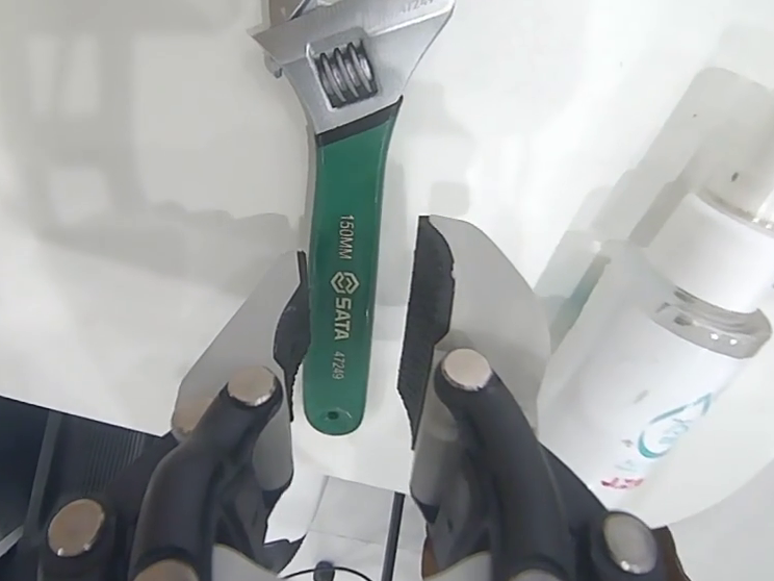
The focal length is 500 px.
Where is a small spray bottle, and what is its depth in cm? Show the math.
Location: (670, 321)
Endpoints: (652, 242), (767, 339)
Span in the image = sqrt((767 - 652)^2 + (339 - 242)^2) = 150 px
Physical span: about 3.4 cm
Distance from the camera = focal length * physical span / span in the image = 500 * 3.4 / 150 = 11.3 cm
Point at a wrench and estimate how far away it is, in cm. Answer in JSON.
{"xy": [352, 53], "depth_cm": 10.8}
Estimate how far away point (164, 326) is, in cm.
15.9
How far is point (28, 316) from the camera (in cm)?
15.9
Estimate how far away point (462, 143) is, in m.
0.126
